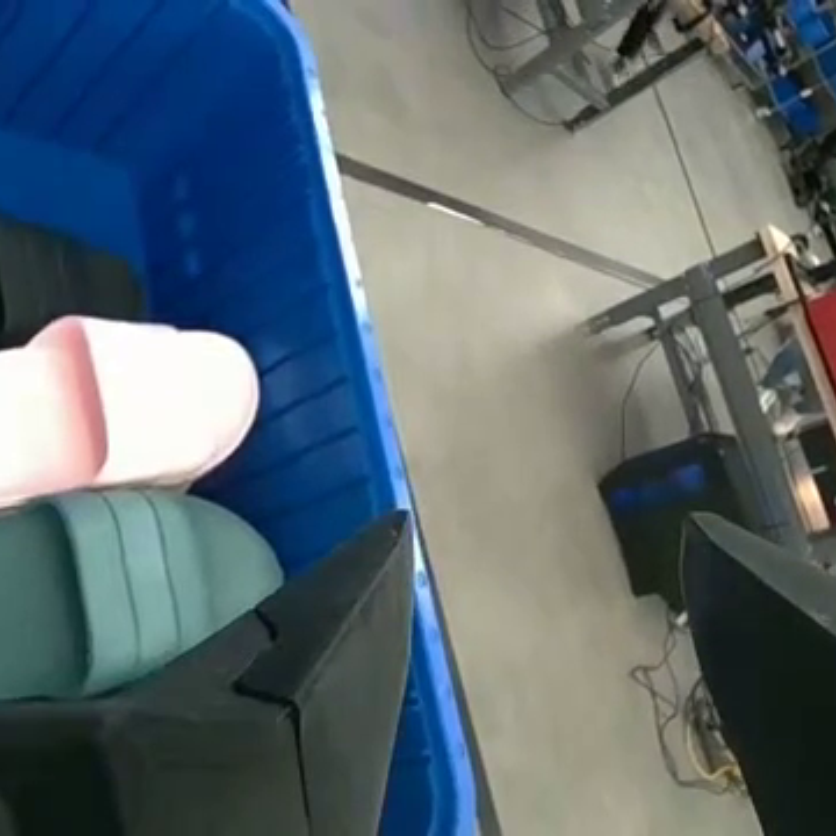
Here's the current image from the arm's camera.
best vertical move in the frame to get away from the green slide at pixel column 42, row 600: up
the way the green slide at pixel column 42, row 600 has to move sideways to be horizontally centred in the shot: right.
As seen in the photo, from the gripper the pink slide at pixel column 110, row 407 is off to the left.
Sliding the pink slide at pixel column 110, row 407 over to the green slide at pixel column 42, row 600 would move it in the image in this vertical direction: down.
